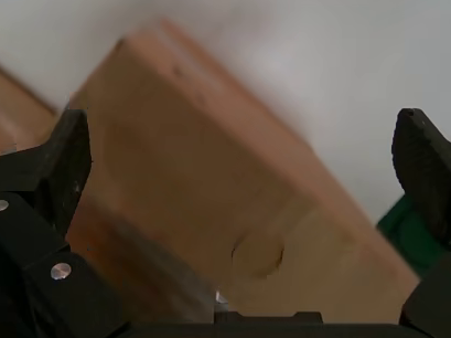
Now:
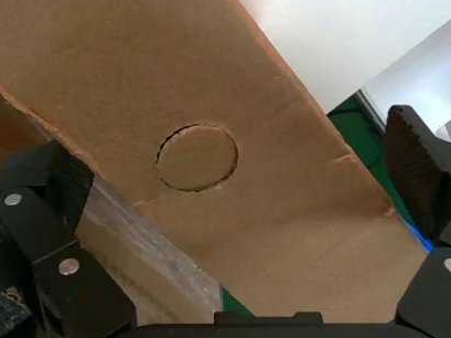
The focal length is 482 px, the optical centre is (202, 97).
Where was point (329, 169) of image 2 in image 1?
[345, 250]
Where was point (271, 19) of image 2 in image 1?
[320, 136]
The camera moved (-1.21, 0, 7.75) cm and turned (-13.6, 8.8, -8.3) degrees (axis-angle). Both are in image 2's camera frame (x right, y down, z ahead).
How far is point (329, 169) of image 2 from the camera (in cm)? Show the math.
In image 1: (345, 250)
Lens distortion: small
With the camera's turn undone = (345, 250) rotated by (13.6, -8.8, 8.3) degrees = (249, 141)
Parallax in x = 249 - 329 = -80 px
Pixels from centre = 249 - 202 = 47 px
Depth = (focal length · move right - pixels from centre · move ahead) / parallax = (482 · (-1.21) - 47 · 7.75) / (-80) = (-583.22 - 364.25) / (-80) = -947.47 / (-80) = 11.8 cm
